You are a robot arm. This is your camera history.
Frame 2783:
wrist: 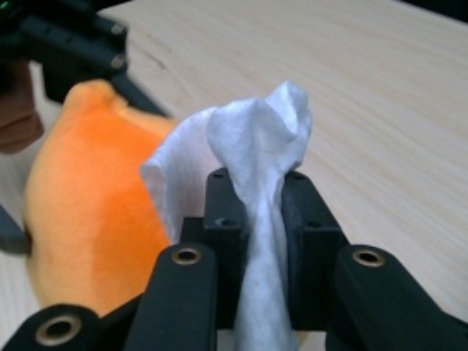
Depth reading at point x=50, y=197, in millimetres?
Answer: 105 millimetres
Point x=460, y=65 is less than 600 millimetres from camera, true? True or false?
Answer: True
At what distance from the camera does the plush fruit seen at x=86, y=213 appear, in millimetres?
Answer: 104 millimetres
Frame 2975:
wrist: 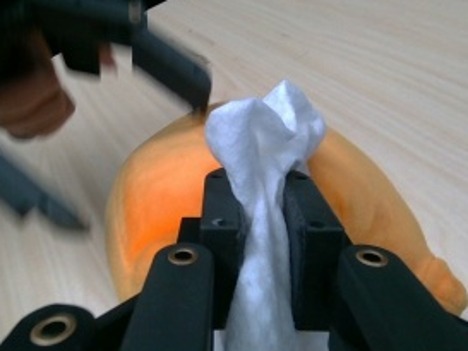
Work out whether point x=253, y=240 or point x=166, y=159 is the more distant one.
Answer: Point x=166, y=159
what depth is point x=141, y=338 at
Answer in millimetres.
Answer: 50 millimetres
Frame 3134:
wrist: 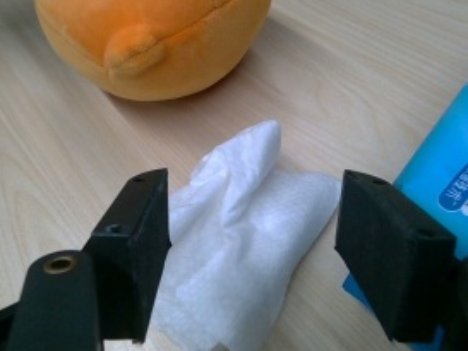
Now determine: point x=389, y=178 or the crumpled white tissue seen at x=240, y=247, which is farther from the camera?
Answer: Point x=389, y=178
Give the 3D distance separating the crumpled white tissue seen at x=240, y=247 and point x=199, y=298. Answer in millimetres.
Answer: 25 millimetres
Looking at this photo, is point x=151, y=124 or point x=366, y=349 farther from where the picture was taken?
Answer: Point x=151, y=124
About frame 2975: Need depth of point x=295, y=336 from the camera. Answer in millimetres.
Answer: 80 millimetres
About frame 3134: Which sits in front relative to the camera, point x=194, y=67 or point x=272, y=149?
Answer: Point x=272, y=149
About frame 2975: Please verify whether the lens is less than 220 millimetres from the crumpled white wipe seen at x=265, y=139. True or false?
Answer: True
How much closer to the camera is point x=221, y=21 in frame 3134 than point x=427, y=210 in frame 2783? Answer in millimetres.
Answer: 77 millimetres
